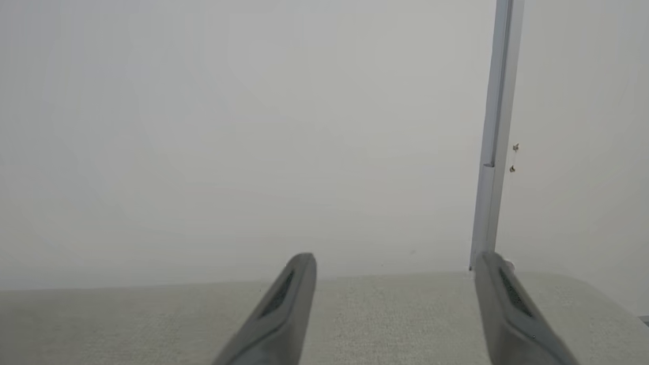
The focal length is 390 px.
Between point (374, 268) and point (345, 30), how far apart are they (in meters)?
0.36

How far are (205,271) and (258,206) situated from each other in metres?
0.14

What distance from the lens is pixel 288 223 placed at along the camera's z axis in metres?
0.62

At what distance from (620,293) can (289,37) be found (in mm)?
813

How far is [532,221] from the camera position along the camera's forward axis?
687mm

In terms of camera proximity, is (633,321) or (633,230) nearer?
(633,321)

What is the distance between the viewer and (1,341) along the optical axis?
1.269 ft

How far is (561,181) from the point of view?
664 mm

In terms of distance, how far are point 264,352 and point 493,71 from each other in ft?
1.94

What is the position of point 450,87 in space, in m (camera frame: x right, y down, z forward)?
(0.183, -0.139, 0.556)

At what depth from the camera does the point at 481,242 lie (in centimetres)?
68.2

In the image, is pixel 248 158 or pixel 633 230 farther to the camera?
pixel 633 230

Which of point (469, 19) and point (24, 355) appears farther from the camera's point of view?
point (469, 19)

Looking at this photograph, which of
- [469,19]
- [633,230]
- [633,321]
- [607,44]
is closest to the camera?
[633,321]

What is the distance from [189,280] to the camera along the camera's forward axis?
643 millimetres

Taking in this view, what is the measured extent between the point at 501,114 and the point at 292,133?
346 mm

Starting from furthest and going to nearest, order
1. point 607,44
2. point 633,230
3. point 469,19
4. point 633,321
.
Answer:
1. point 633,230
2. point 607,44
3. point 469,19
4. point 633,321

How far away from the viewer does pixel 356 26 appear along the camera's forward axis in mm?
535

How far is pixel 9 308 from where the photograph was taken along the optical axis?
449mm

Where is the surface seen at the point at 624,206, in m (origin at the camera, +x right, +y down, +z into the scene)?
(0.576, 0.046, 0.678)

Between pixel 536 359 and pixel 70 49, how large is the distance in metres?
0.64

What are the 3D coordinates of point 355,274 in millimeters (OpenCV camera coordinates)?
(51, 152, 643)

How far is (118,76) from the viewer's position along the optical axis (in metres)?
0.56
